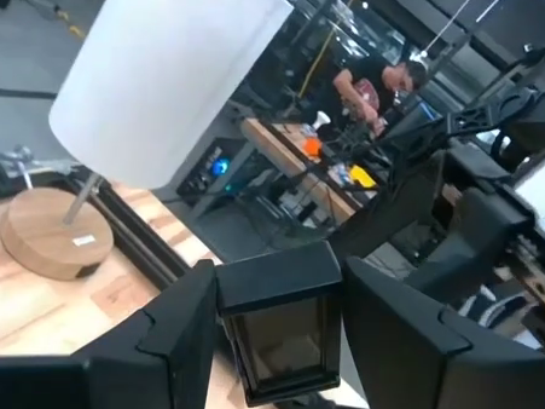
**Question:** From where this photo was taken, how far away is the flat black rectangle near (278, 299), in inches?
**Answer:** 4 in

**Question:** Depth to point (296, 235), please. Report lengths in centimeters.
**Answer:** 282 cm

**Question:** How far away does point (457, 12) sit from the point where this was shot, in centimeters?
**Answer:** 385 cm

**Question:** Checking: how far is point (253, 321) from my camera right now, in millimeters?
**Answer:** 109 mm

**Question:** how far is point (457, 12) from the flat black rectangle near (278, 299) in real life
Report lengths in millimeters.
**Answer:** 4532 mm

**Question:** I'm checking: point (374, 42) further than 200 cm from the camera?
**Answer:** yep

